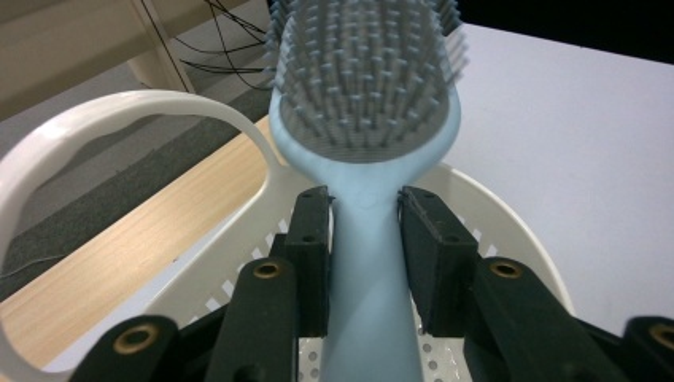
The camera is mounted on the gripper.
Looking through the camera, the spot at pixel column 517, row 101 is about 31.7 cm away.
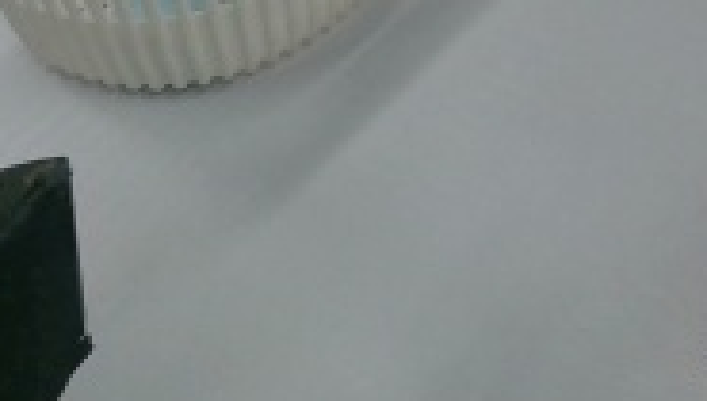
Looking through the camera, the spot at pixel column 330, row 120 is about 24.6 cm away.
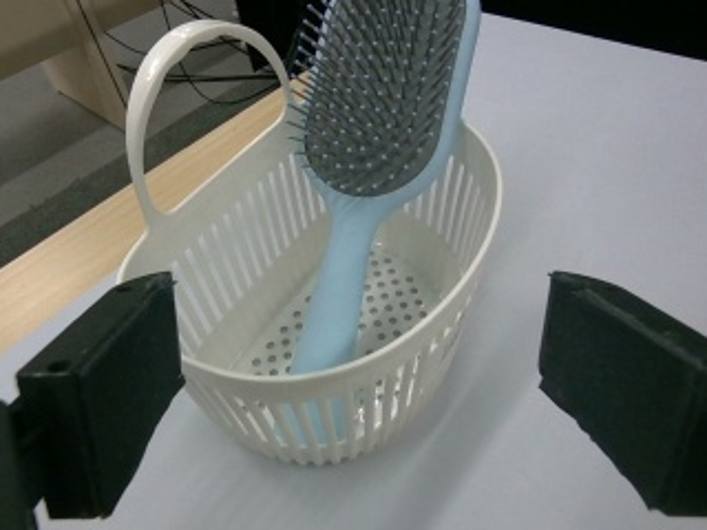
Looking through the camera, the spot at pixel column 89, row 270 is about 33.3 cm away.
